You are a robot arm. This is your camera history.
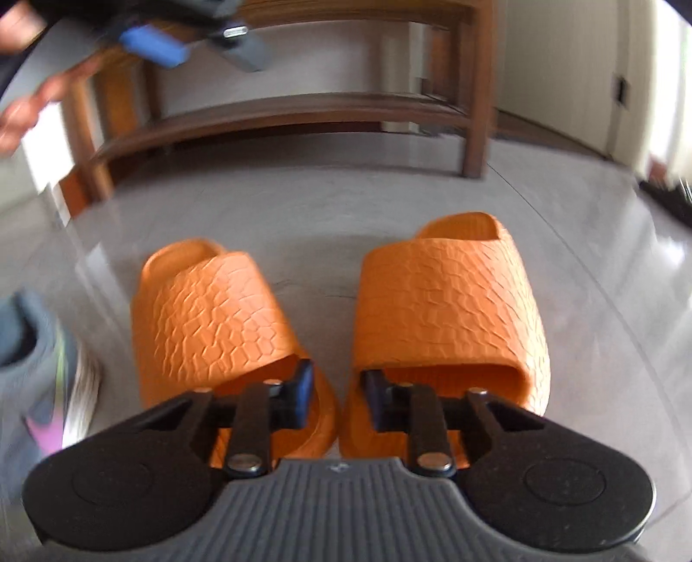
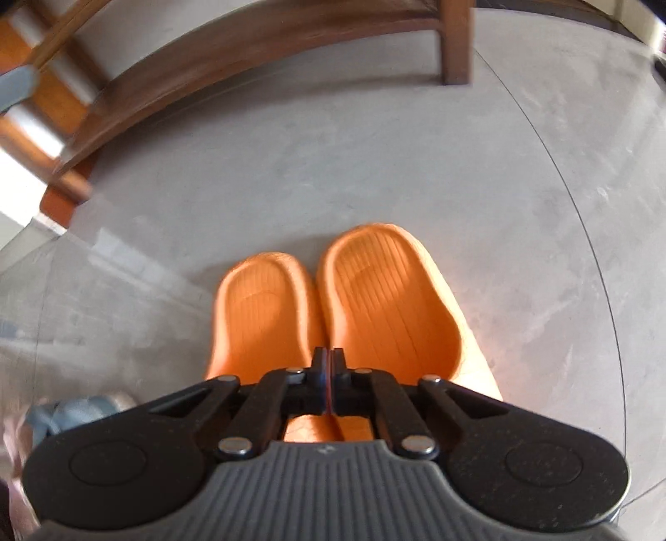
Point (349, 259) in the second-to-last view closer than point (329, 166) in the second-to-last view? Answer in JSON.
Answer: {"answer": true}
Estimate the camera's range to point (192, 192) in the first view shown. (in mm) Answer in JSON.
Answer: {"answer_mm": 428}
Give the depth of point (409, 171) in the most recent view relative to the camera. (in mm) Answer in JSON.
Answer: {"answer_mm": 281}
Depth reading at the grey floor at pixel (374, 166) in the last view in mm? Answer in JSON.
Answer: {"answer_mm": 293}
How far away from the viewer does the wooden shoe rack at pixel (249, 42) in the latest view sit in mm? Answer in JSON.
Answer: {"answer_mm": 289}
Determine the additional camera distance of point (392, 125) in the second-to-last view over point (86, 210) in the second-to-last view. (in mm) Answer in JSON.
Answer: {"answer_mm": 221}
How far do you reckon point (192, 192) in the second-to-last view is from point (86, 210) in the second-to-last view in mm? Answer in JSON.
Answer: {"answer_mm": 237}
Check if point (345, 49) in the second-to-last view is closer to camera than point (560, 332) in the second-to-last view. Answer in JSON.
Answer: {"answer": false}
